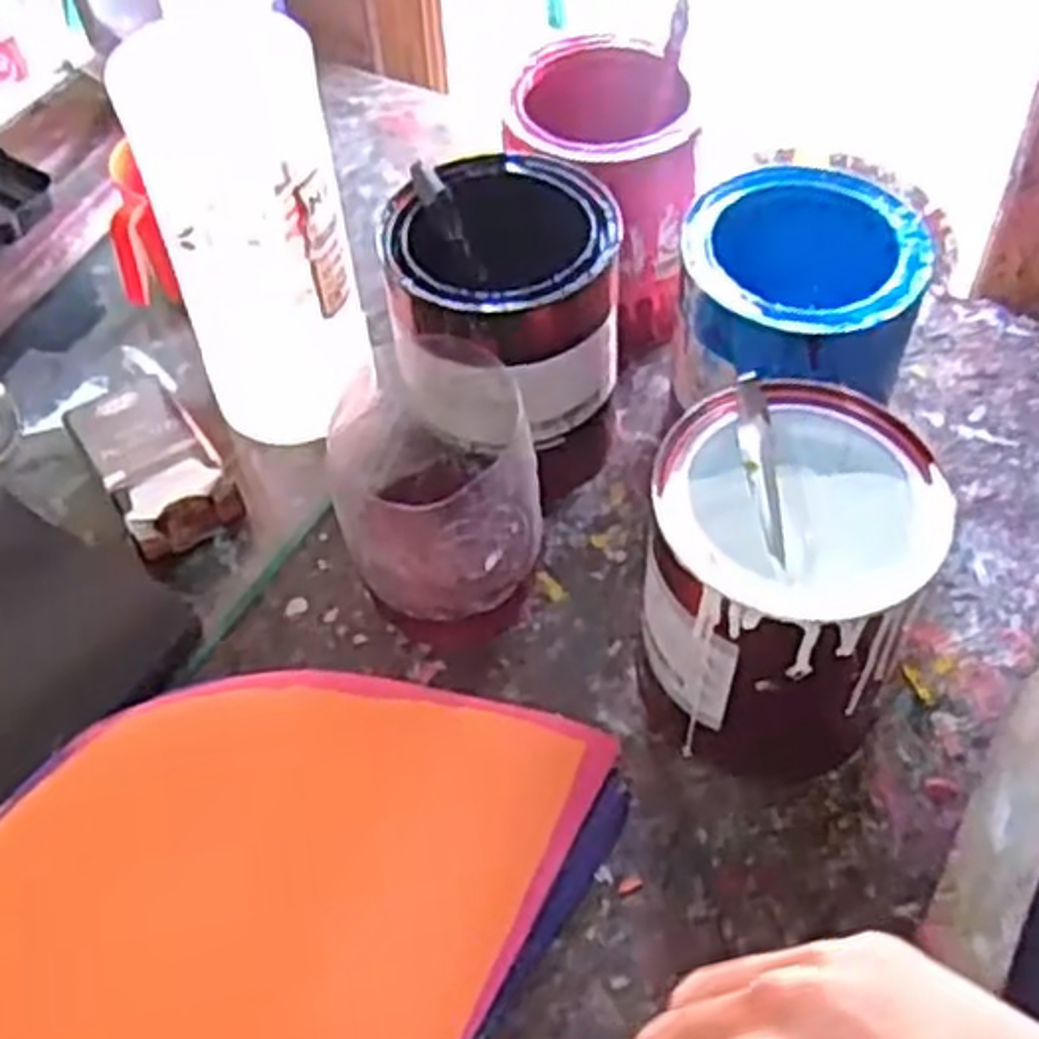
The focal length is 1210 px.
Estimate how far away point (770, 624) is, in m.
0.453
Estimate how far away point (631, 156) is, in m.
0.614
